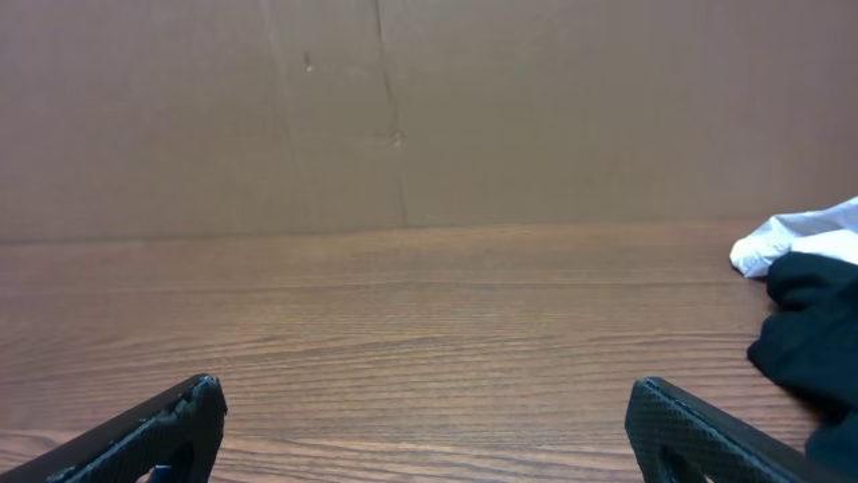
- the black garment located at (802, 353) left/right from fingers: 11 inches to the right.
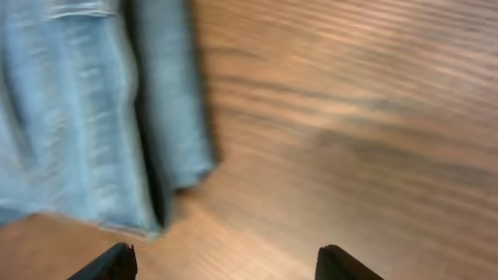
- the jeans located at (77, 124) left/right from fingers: 4 inches to the left.
